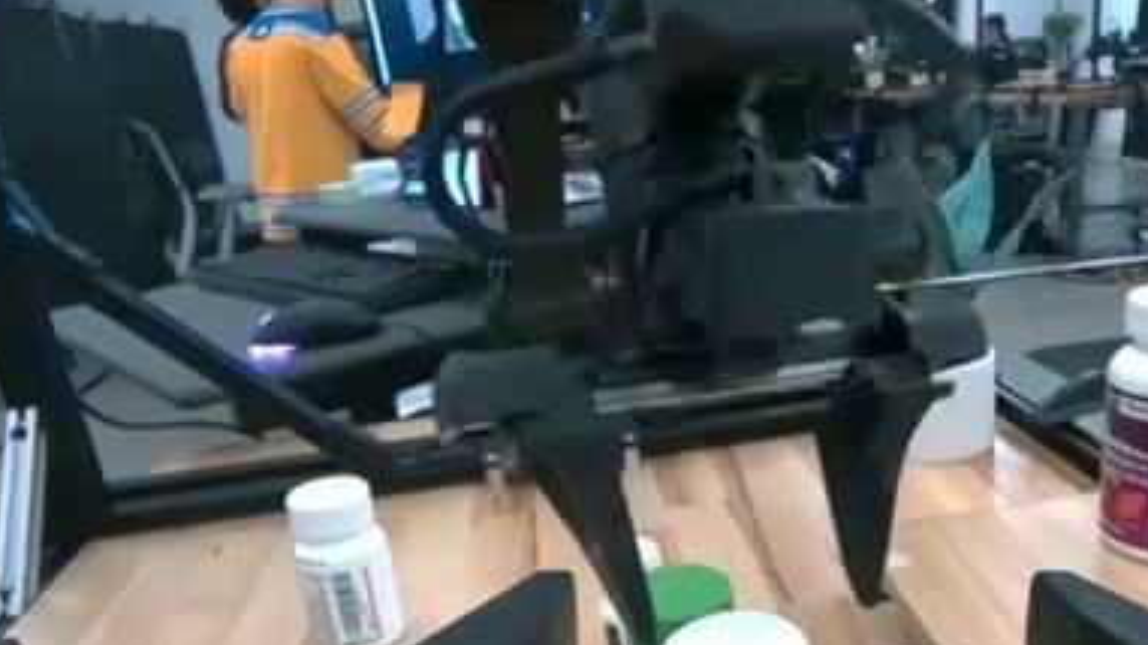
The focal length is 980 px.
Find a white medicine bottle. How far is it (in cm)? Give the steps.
Pixel: (345, 559)
Edges: (298, 578), (389, 556)
Span in the image = √((389 - 298)² + (578 - 556)²) = 94 px
True span ≈ 4.9 cm
Depth = focal length · true span / span in the image = 980 · 4.9 / 94 = 51.1 cm
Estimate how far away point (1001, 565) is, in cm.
49.6
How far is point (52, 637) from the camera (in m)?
0.59
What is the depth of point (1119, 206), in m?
4.15
